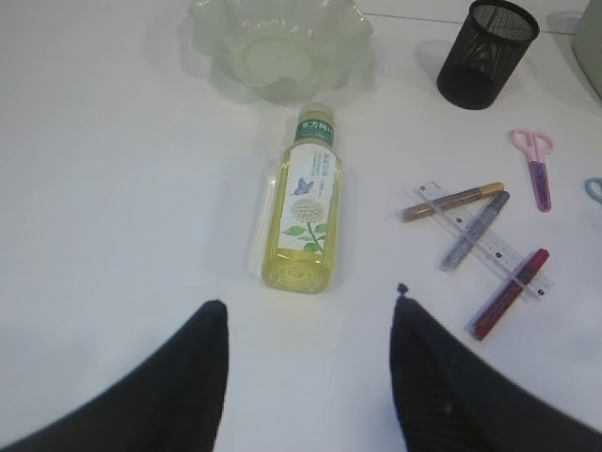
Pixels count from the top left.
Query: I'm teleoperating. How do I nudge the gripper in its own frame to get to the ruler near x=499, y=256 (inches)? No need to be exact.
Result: Right 8 inches, down 5 inches, forward 12 inches
